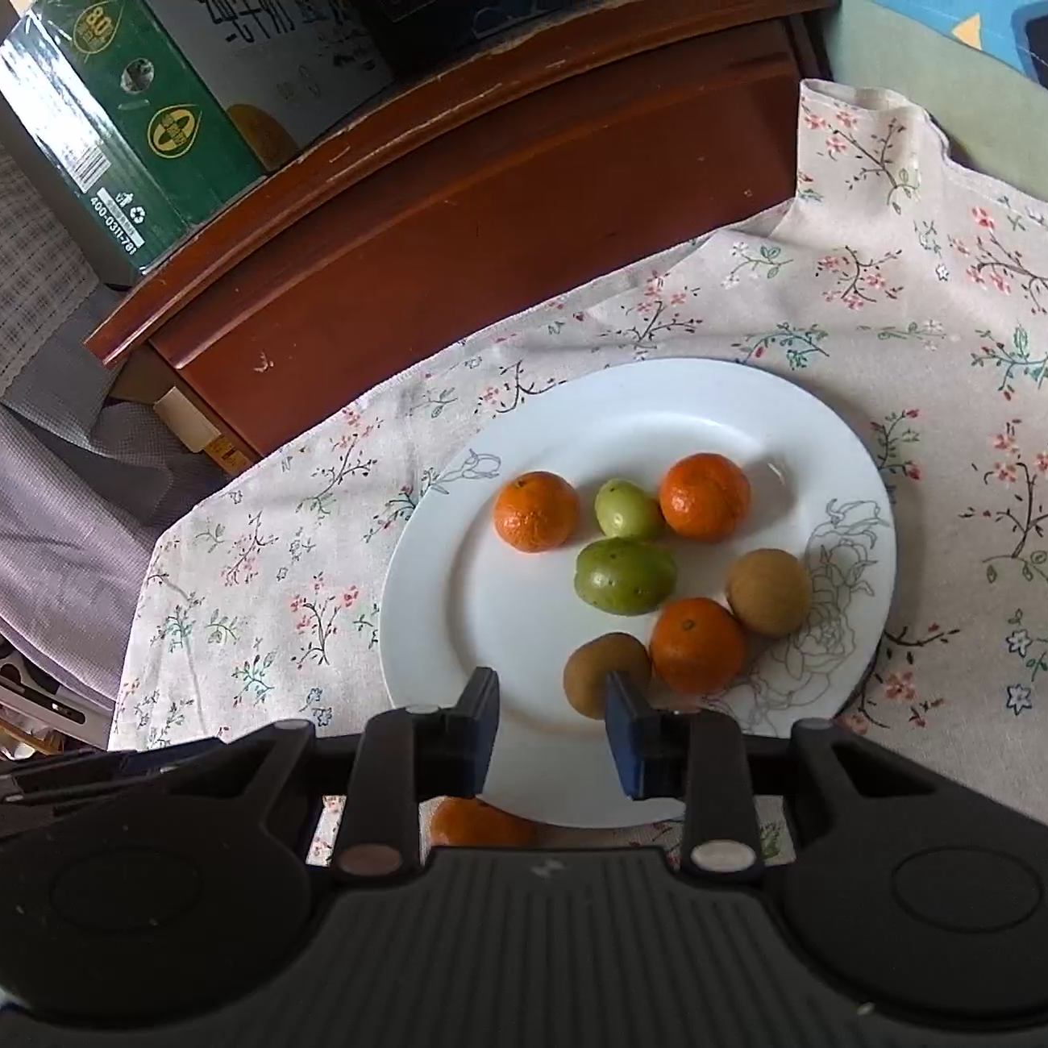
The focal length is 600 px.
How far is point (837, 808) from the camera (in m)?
0.062
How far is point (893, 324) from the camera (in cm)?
23.9
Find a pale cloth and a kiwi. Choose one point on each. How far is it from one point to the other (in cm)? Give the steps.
Pale cloth: pixel (1012, 365), depth ~ 19.5 cm
Kiwi: pixel (609, 653), depth ~ 18.3 cm
Offset across the image ~ 21.5 cm
Depth offset = 19.5 - 18.3 = 1.2 cm
Distance = sqrt(offset across the image**2 + depth offset**2) = sqrt(21.5**2 + 1.2**2) = 21.5 cm
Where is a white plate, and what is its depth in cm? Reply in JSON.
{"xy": [466, 602], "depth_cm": 24.8}
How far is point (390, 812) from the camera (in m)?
0.067
